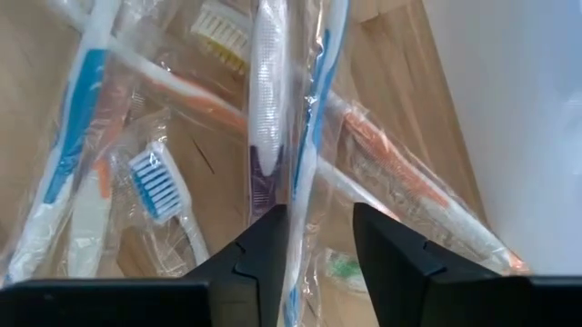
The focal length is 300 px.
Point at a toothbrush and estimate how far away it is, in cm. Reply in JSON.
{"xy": [158, 181], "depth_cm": 11.2}
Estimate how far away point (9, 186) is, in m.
0.121
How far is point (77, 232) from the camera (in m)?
0.118
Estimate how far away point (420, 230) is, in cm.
13.0
